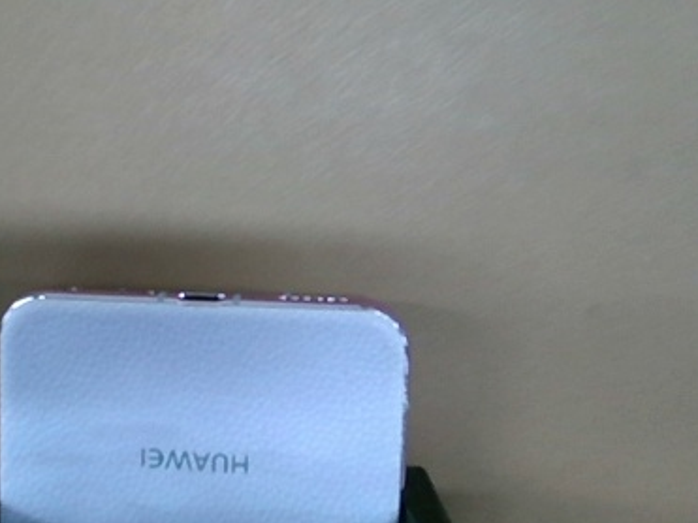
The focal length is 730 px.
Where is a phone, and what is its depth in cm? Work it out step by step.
Pixel: (200, 444)
Edge pixels: (0, 475), (402, 477)
Apparent size = √((402 − 0)² + (477 − 475)²) = 402 px
Actual size ≈ 7.0 cm
Depth = focal length × actual size ÷ apparent size = 730 × 7.0 ÷ 402 = 12.7 cm
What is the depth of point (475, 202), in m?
0.152
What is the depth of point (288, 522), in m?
0.125
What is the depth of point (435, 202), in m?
0.151
